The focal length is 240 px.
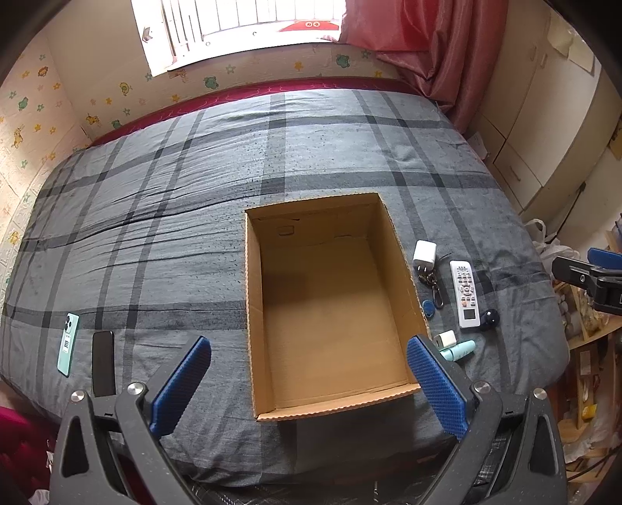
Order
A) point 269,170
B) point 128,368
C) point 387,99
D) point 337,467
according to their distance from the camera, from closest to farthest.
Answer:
1. point 337,467
2. point 128,368
3. point 269,170
4. point 387,99

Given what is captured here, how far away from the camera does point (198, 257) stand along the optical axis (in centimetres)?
45.9

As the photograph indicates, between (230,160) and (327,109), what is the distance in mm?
388

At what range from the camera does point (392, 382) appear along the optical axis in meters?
0.332

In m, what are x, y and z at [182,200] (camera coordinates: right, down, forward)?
(-0.325, -0.177, 0.545)

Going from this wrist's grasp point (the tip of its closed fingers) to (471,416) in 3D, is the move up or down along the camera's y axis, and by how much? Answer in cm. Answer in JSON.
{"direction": "down", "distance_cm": 1.9}

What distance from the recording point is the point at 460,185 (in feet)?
1.730

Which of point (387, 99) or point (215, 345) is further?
point (387, 99)

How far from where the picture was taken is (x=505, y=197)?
0.495 m

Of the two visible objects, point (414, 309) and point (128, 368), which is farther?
point (128, 368)

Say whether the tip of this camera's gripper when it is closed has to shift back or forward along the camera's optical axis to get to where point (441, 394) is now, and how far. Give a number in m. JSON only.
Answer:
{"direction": "back", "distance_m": 0.052}

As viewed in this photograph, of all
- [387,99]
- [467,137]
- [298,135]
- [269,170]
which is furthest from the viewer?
[467,137]

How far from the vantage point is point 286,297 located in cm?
40.9

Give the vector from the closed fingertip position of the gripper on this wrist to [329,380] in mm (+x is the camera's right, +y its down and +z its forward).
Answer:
(35, 139, 210)

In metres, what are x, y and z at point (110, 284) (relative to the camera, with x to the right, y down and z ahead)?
(-0.468, 0.039, 0.429)

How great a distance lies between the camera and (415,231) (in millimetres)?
461

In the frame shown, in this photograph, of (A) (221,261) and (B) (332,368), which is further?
(A) (221,261)

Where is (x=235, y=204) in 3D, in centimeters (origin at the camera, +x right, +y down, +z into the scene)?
(-16.3, -14.5, 51.6)

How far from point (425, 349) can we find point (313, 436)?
0.944ft

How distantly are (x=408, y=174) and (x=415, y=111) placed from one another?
410 millimetres

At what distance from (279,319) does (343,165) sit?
16.12 inches

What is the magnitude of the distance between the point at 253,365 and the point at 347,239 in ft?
0.968

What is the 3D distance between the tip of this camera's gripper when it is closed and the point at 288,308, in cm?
27.3

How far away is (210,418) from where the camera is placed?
0.999 feet

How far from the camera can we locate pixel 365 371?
1.129 ft

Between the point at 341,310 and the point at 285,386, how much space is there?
0.506 feet

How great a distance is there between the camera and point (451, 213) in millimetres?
481
